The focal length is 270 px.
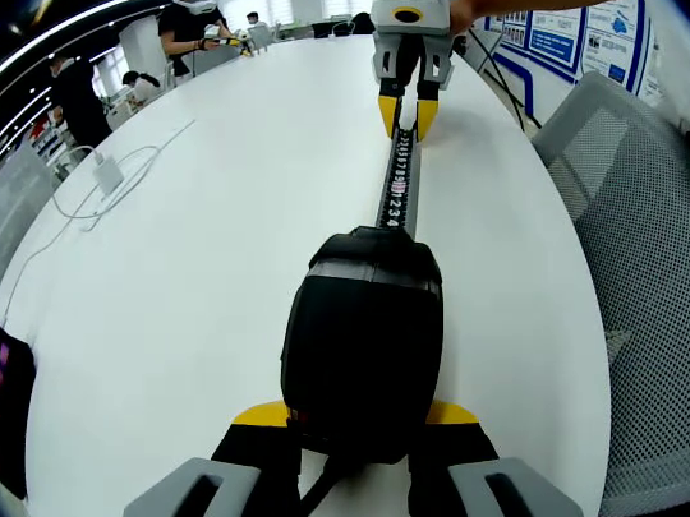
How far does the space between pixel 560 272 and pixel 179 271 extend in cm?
30.5

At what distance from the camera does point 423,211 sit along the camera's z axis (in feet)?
0.685

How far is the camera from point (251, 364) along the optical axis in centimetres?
14.4

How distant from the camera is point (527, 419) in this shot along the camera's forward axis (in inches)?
4.21

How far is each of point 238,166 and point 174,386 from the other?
23.2 cm

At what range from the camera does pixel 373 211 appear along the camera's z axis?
0.695ft

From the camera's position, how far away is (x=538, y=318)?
0.472ft

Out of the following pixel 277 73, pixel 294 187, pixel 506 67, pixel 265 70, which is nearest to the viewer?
pixel 294 187

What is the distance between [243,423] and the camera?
0.080 m

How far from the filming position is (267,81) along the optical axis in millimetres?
539

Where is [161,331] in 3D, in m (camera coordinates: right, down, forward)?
(-0.135, 0.050, 0.160)

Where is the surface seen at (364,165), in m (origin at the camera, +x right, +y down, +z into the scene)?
(0.018, -0.091, 0.254)

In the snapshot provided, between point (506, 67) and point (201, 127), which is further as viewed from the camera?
point (506, 67)

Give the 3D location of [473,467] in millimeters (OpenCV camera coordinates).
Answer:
(35, 57, 51)

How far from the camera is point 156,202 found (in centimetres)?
26.1

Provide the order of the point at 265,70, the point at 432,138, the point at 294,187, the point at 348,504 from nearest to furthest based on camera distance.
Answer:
1. the point at 348,504
2. the point at 294,187
3. the point at 432,138
4. the point at 265,70

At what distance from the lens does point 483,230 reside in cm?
19.3

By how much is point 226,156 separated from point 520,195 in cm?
33.3

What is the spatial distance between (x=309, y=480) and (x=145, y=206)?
1.078 feet

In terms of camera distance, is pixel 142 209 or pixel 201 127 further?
pixel 201 127

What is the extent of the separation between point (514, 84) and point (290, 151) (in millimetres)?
3556

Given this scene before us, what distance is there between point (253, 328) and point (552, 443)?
19.9cm

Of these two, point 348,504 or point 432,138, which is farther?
point 432,138
